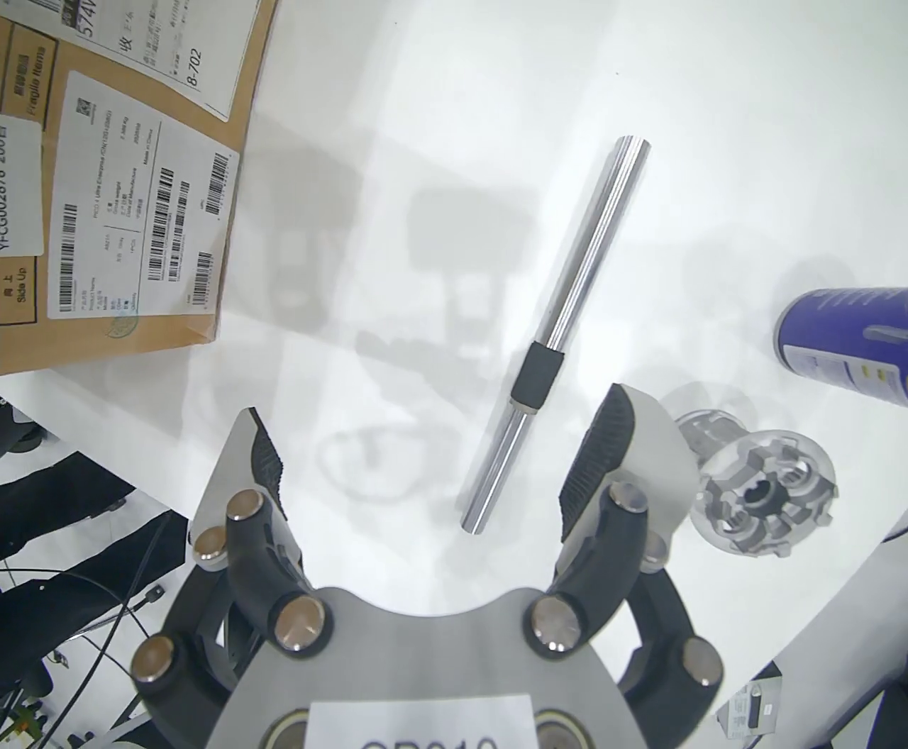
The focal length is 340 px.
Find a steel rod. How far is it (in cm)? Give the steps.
Pixel: (558, 315)
Edges: (471, 533), (636, 137)
Apparent span = sqrt((636 - 471)^2 + (533 - 137)^2) = 429 px
True span ≈ 23.0 cm
Distance = focal length * true span / apparent span = 340 * 23.0 / 429 = 18.2 cm
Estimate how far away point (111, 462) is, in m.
0.28
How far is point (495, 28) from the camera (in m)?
0.16
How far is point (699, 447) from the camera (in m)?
0.16
